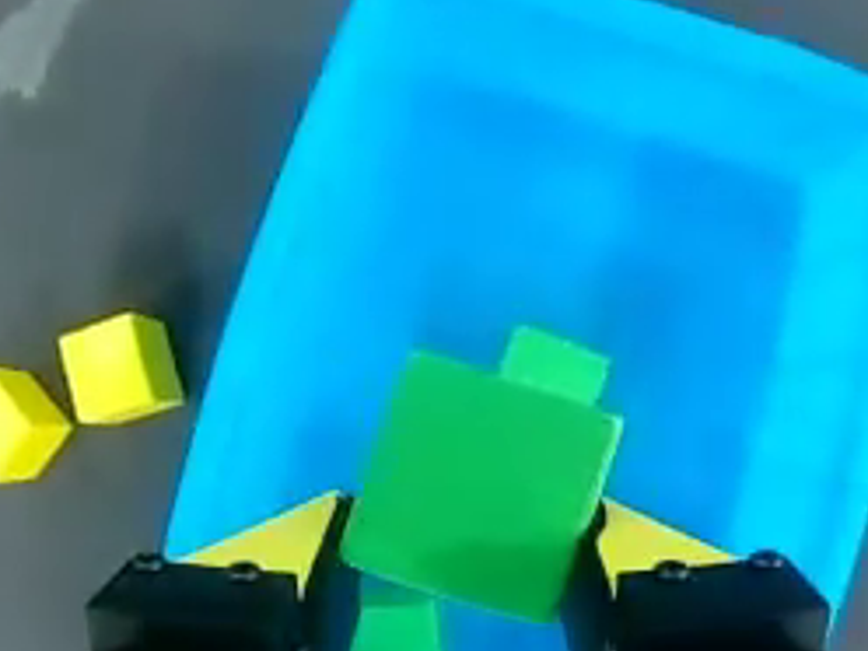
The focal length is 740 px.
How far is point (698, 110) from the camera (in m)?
0.23
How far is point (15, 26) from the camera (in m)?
0.28
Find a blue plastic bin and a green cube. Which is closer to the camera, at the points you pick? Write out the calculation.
Blue plastic bin: at (645, 180), depth ≈ 25.0 cm
Green cube: at (488, 467), depth ≈ 9.8 cm
Comparison: 9.8 < 25.0
Closer: green cube
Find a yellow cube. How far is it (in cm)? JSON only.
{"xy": [124, 379], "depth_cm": 21.4}
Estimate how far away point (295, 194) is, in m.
0.18
